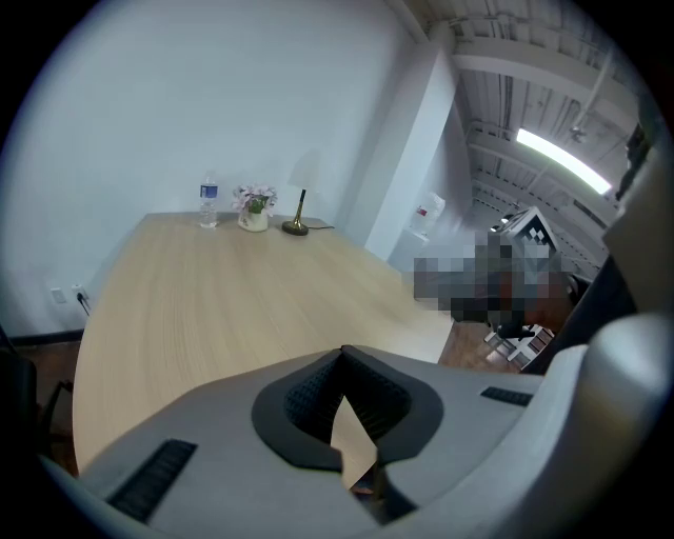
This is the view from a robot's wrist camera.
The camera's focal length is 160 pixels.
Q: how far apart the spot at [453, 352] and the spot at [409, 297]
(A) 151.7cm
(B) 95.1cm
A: A
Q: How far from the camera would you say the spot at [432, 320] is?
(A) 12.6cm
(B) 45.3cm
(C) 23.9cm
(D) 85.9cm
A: B
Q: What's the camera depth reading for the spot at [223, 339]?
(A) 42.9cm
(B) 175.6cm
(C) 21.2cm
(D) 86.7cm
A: C
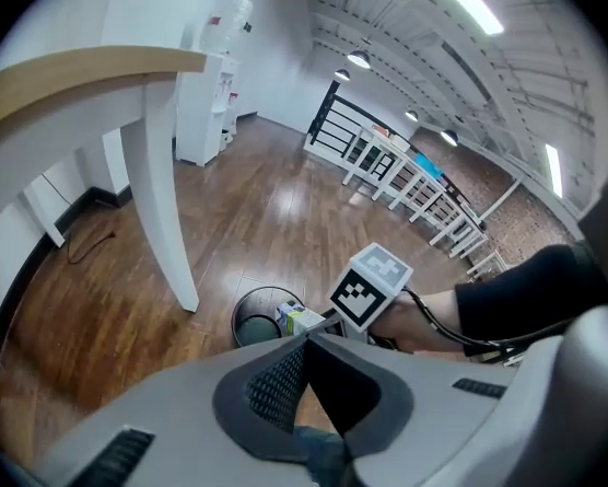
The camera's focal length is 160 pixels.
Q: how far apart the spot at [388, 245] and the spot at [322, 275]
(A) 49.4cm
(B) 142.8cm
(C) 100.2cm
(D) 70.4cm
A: C
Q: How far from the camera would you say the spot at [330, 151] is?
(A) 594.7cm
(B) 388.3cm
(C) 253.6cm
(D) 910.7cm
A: C
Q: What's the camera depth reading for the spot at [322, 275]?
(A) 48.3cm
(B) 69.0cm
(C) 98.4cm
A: C
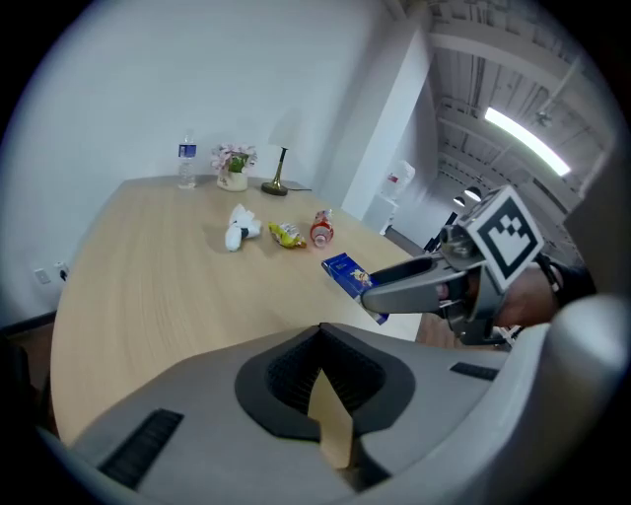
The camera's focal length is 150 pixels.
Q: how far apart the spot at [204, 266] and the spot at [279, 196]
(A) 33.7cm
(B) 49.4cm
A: B
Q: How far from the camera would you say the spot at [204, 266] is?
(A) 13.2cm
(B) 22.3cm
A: B
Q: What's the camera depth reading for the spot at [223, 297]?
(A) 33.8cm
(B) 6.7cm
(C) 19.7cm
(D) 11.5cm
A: C
